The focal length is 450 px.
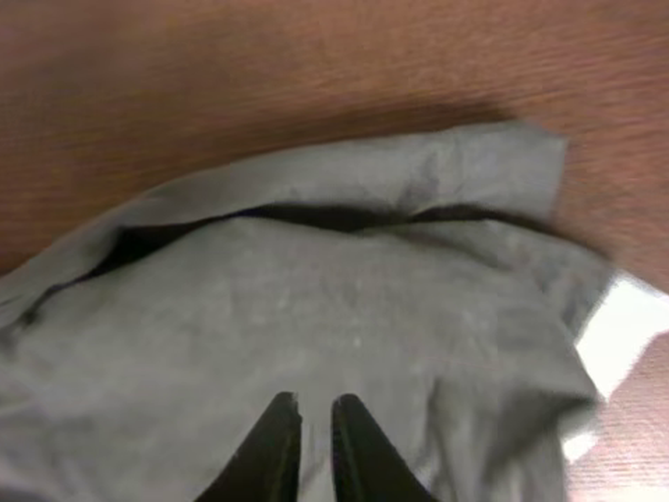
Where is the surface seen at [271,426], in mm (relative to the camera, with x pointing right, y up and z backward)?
(-11, -29, -75)

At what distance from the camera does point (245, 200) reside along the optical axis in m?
0.214

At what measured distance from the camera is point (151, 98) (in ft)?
0.766

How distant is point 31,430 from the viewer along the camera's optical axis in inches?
9.56

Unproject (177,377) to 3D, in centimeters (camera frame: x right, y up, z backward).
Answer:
(-8.0, -6.4, -22.7)

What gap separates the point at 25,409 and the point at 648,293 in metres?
0.318

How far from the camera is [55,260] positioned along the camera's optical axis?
22.8 cm

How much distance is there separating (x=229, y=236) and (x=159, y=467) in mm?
129

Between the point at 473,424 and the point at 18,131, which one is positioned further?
the point at 18,131

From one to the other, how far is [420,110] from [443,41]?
0.034m

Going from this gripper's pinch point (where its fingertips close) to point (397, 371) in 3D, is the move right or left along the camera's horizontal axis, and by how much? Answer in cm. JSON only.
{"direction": "right", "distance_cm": 3.4}

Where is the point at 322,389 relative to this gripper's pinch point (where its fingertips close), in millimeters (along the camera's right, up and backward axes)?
(-2, -32, -123)

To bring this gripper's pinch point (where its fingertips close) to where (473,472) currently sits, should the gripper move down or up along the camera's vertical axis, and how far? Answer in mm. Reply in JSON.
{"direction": "down", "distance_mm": 64}

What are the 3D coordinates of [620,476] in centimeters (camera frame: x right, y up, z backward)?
(12.5, -9.9, -20.2)

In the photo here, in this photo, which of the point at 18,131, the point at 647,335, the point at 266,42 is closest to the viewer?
the point at 647,335

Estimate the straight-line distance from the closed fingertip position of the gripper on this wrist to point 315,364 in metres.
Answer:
0.125

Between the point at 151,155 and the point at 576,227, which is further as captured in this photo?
the point at 151,155

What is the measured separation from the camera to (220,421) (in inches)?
8.93

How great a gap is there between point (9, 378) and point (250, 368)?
0.139 meters

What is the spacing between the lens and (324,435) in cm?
21.6

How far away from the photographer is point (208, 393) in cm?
22.7

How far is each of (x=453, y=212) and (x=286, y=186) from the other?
0.256 feet

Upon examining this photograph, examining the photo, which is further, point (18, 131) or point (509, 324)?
point (18, 131)

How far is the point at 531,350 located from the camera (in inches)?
7.93

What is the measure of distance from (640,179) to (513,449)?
5.13 inches

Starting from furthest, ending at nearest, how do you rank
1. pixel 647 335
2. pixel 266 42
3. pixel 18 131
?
pixel 18 131 → pixel 266 42 → pixel 647 335

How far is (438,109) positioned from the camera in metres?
0.212
